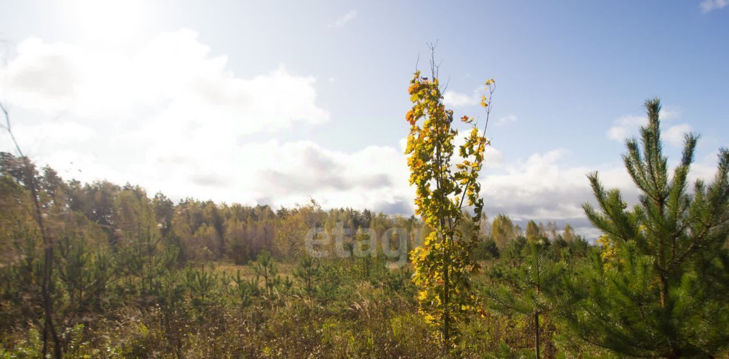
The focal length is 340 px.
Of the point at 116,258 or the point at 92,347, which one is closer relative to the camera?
the point at 92,347

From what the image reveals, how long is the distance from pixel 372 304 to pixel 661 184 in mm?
7515

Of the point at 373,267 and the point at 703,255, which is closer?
the point at 703,255

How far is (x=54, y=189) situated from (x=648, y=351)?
6.48m

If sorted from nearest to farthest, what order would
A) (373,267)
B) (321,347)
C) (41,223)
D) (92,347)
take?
(41,223) < (321,347) < (92,347) < (373,267)

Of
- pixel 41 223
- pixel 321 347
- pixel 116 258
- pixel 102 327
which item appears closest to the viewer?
pixel 41 223

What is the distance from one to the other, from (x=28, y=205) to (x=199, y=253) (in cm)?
2317

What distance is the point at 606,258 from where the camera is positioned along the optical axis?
6.89 metres

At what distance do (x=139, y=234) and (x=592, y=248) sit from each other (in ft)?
36.5

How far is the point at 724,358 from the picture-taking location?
2.68 metres

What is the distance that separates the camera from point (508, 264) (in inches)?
500

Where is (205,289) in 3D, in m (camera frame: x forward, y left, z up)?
(10.26, 4.80, -3.33)

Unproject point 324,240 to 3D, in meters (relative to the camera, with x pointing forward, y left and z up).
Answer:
(30.36, 3.58, -5.48)

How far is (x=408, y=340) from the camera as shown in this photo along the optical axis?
20.7 ft

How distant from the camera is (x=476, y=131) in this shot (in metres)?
4.15

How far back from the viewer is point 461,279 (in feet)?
12.7

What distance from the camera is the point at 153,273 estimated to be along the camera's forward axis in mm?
10727

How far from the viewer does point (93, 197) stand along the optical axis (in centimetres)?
1711

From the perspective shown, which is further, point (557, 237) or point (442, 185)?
point (557, 237)

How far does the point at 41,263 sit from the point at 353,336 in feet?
17.8

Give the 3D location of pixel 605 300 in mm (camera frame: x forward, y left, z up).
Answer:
(2363, -1670, -842)

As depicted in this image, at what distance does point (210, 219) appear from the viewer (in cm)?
4622

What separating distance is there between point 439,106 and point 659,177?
2197 millimetres
